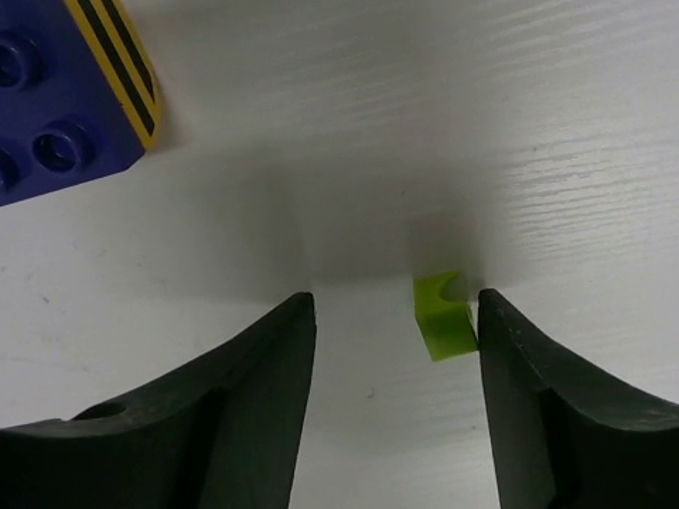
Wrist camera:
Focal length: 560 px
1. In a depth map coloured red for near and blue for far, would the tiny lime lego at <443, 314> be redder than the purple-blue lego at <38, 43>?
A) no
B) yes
A
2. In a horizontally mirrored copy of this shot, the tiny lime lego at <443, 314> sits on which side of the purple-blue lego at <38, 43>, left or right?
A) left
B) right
A
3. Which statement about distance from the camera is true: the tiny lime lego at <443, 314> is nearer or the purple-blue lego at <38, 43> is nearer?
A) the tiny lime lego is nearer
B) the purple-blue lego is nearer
B
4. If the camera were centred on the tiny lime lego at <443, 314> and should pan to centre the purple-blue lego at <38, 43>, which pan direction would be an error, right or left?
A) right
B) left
A
